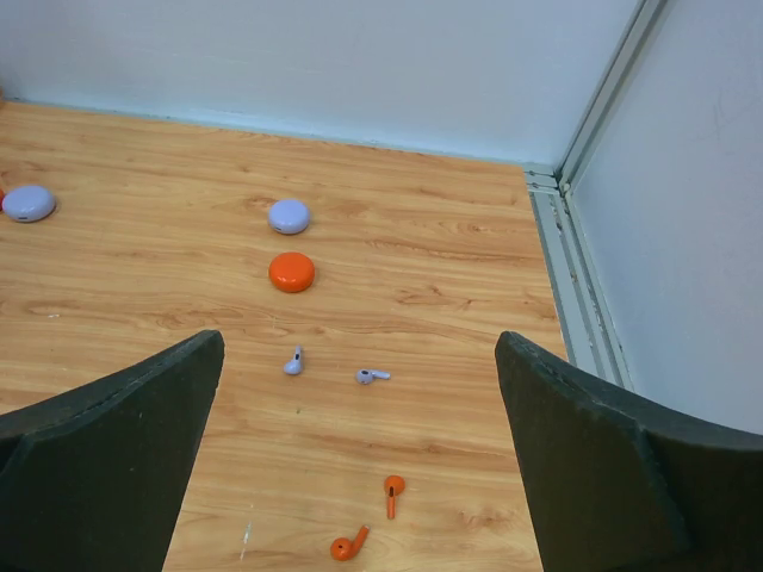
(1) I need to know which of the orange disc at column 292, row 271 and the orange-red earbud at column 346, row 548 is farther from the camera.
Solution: Of the orange disc at column 292, row 271 and the orange-red earbud at column 346, row 548, the one with the larger depth is the orange disc.
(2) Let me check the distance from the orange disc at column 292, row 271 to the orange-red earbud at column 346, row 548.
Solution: From the orange disc at column 292, row 271 to the orange-red earbud at column 346, row 548 it is 10.6 inches.
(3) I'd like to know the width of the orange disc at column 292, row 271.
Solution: To fit around the orange disc at column 292, row 271, the fingers should spread 1.9 inches.
